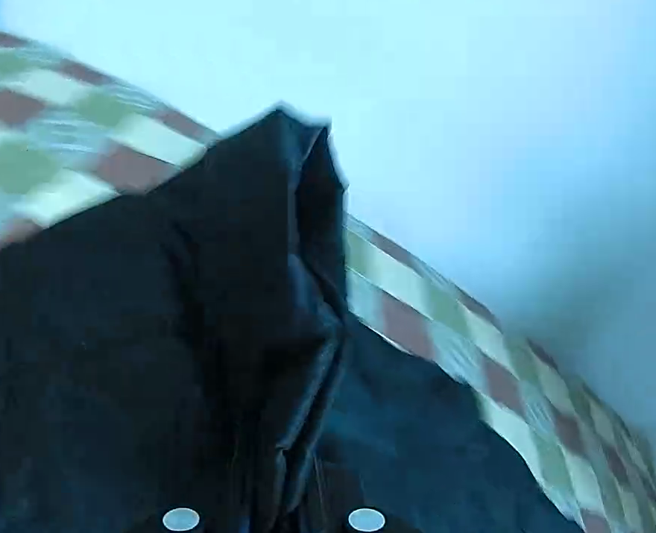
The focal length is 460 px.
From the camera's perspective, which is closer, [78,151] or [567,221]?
[78,151]

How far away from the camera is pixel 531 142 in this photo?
80.1 cm

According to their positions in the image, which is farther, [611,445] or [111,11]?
[611,445]

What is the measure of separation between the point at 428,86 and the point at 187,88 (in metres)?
0.436

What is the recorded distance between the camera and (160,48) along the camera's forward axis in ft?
2.474

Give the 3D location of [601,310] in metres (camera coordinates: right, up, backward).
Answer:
(0.643, -0.083, -0.940)

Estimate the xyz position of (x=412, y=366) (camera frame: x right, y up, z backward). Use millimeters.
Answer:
(103, -118, -538)

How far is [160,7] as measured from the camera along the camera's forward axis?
719 millimetres

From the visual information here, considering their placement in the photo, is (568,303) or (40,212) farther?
(568,303)

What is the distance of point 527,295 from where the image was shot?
92.6 centimetres

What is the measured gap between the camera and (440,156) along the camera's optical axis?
0.825 meters

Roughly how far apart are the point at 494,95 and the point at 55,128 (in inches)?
28.40

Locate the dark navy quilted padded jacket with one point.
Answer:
(142, 359)

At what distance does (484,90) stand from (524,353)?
20.09 inches

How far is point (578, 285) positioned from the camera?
3.006 feet

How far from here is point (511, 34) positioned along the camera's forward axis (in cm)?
71.9

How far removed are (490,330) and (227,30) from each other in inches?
28.63

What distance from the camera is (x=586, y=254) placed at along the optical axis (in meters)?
0.885
